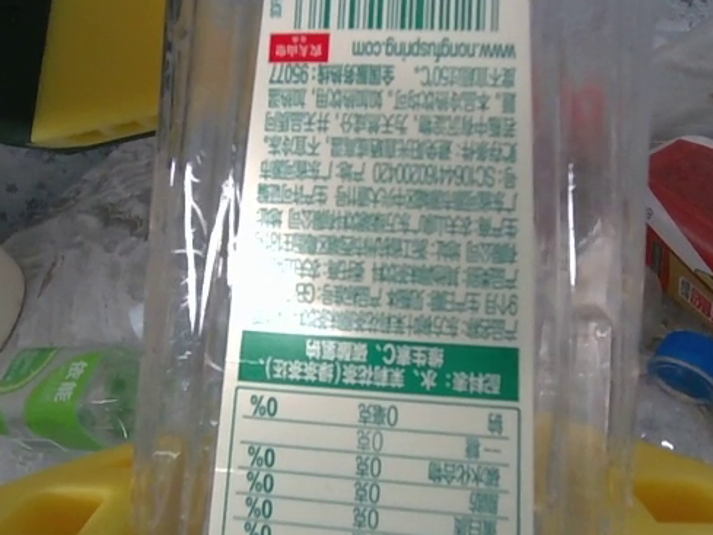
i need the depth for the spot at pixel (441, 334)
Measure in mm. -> 63mm.
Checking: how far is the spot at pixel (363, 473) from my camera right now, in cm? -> 6.2cm.
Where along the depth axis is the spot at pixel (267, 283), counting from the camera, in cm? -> 6.7cm.
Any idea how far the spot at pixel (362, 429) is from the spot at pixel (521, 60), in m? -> 0.047m.
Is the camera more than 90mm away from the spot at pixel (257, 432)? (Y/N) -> N.
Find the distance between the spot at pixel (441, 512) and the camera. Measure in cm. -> 6.1cm.
